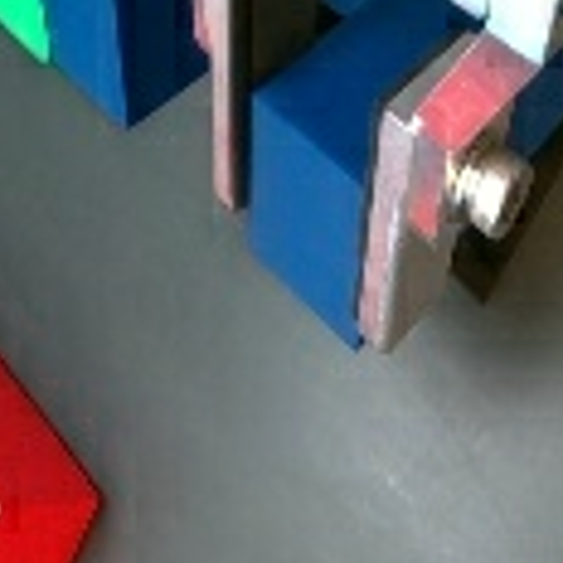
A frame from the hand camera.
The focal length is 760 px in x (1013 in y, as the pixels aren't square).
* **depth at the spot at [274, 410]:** 9.8 in
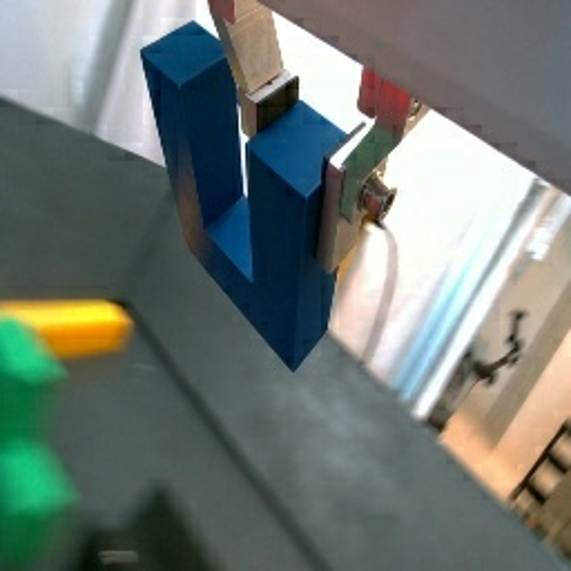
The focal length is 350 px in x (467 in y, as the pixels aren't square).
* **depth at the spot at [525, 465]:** 141.3 in
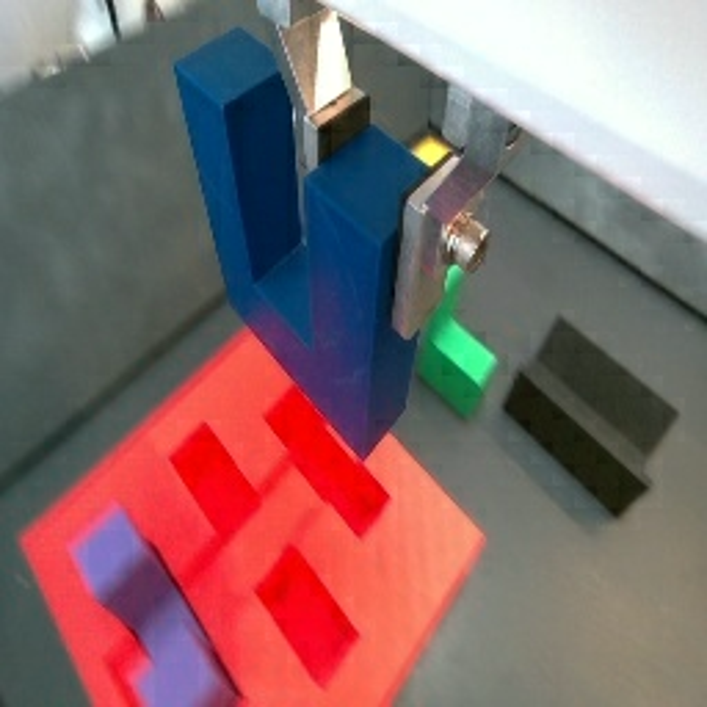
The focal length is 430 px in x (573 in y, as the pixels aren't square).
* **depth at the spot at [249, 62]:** 6.5 in
